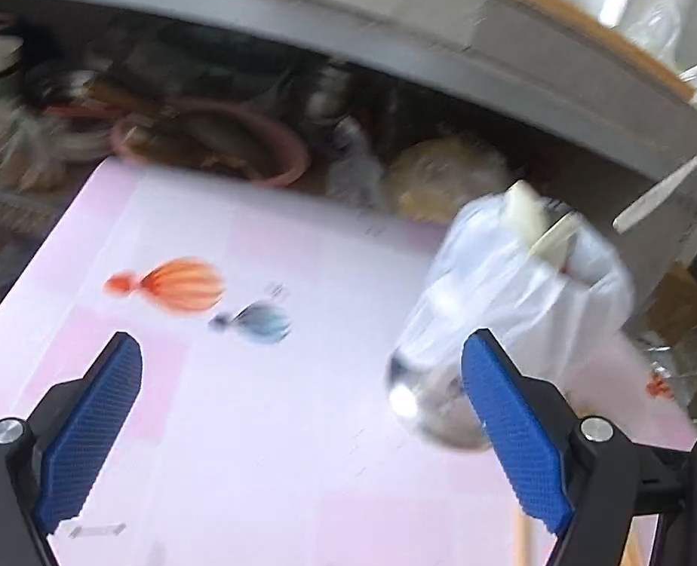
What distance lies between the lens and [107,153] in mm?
599

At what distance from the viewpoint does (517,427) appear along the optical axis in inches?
3.56

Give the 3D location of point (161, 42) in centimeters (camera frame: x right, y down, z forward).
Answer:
(-32.0, -41.1, 67.5)

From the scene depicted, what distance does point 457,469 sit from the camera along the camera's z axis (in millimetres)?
329

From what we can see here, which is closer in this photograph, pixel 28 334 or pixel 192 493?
pixel 192 493

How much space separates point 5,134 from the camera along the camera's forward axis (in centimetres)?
49.7

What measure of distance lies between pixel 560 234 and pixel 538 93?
191 mm

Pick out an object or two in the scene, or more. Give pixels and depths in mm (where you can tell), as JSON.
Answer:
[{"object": "crinkled plastic-lined cup", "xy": [511, 310], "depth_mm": 258}, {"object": "thin steel spoon", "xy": [664, 192]}]

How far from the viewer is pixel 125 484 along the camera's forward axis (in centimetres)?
23.3

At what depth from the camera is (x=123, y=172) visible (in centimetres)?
42.8

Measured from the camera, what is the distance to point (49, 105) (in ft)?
1.70

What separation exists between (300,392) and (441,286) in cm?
12.8

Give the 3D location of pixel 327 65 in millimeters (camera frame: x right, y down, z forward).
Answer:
(-34, -392, 771)

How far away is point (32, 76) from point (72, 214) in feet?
1.38

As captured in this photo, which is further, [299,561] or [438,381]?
[438,381]

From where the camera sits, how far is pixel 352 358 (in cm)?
38.1

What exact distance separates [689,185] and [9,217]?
0.97 metres

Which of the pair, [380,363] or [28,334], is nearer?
[28,334]
